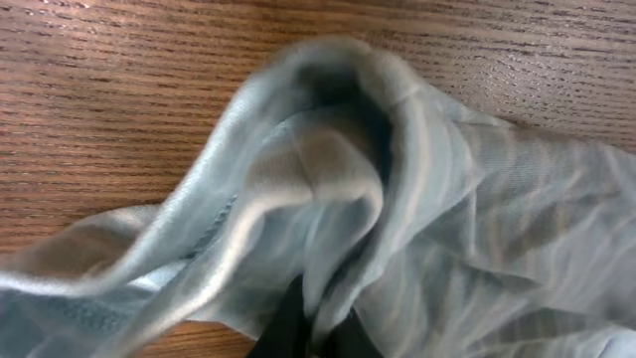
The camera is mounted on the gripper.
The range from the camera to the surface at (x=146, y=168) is 7.7cm.
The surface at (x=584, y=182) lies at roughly 10.8cm from the camera.
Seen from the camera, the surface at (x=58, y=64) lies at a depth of 6.4cm.
